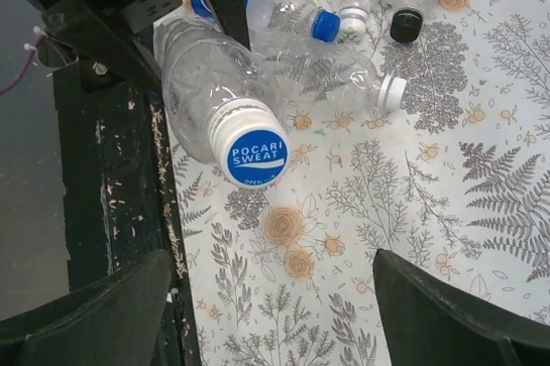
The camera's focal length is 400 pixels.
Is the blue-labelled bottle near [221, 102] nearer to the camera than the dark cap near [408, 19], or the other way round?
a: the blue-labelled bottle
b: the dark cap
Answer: a
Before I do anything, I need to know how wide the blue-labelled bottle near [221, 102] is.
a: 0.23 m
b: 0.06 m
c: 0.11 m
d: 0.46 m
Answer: b
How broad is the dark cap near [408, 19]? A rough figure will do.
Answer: 0.03 m
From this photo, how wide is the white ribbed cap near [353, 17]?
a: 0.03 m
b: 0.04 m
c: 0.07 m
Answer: a
